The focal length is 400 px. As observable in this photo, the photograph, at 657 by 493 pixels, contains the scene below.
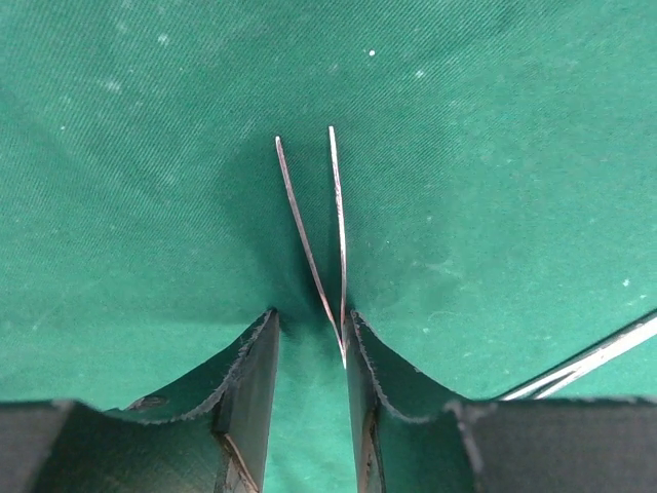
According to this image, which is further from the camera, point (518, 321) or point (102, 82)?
point (518, 321)

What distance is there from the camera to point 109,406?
0.181 metres

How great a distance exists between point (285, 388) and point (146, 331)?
0.210 feet

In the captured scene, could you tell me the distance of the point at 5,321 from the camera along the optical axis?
0.144 m

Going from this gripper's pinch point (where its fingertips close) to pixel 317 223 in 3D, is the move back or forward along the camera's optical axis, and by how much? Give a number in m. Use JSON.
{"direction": "back", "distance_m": 0.027}

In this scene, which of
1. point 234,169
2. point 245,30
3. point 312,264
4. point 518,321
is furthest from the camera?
point 518,321

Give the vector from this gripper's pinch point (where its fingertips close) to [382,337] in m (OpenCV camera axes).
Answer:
(0.027, 0.010, 0.009)

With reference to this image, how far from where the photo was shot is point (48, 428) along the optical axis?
0.032 meters

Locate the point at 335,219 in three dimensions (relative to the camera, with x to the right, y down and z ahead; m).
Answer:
(0.000, -0.009, 0.120)

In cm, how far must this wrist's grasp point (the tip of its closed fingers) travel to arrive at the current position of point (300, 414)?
7.0

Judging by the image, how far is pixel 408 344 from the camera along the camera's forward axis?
0.161m

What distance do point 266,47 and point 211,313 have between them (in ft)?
0.303

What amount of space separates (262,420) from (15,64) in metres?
0.104

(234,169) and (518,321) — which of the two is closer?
(234,169)

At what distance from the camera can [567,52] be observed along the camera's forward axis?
0.305 ft

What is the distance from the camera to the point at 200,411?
63 mm

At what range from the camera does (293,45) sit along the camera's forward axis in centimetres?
9.0

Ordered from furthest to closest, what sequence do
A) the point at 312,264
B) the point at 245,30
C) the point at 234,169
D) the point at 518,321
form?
the point at 518,321
the point at 312,264
the point at 234,169
the point at 245,30

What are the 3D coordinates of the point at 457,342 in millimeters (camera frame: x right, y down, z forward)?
(49, 37, 161)

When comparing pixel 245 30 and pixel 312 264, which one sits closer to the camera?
pixel 245 30

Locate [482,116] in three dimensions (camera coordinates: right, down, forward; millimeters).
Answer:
(38, -34, 102)

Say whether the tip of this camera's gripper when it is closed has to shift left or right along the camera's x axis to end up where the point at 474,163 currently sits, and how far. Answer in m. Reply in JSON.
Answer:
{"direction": "right", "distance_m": 0.047}

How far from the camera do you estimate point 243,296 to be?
5.48 inches

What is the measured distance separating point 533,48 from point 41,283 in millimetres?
161

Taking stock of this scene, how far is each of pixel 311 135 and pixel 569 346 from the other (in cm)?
14.0

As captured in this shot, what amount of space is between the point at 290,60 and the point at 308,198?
1.48 inches

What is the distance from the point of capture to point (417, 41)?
0.296ft
